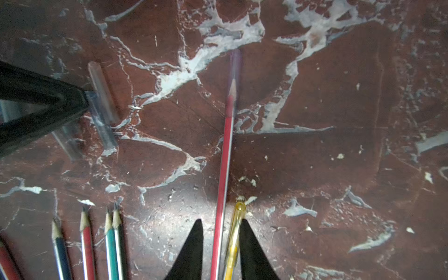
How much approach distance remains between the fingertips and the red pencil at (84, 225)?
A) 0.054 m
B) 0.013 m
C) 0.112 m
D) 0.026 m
D) 0.026 m
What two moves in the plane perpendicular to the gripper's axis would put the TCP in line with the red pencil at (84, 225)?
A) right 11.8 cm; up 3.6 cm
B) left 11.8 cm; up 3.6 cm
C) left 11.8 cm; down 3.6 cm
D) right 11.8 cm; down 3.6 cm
C) left 11.8 cm; down 3.6 cm
